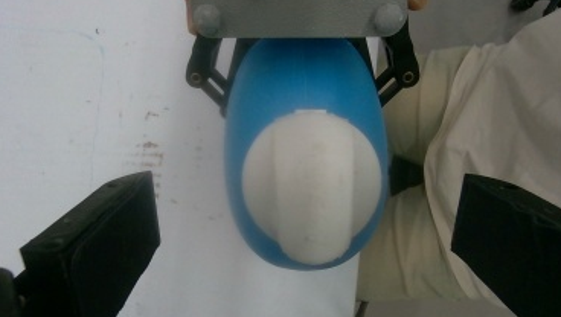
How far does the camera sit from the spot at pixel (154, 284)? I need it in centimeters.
Approximately 35.1 cm.

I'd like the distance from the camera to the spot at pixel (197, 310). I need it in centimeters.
Approximately 35.0 cm.

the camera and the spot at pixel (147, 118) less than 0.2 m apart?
No.

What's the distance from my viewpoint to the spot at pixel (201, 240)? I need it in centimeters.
Approximately 35.3 cm.

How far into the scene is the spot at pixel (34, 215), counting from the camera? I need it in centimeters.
Approximately 35.2 cm.

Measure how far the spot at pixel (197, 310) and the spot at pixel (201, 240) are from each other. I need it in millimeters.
Approximately 76 mm.

